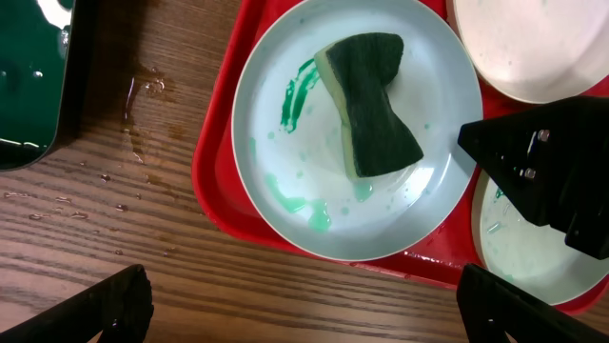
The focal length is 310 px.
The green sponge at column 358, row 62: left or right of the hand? right
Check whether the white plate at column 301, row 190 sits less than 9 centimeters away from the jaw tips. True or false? false
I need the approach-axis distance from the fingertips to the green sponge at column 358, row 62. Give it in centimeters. 13.1 centimeters
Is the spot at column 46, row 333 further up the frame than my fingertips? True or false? false
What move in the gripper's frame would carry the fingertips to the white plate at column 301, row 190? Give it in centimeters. left by 0.2 centimeters / down by 3.8 centimeters / forward by 12.5 centimeters
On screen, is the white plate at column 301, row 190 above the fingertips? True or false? true
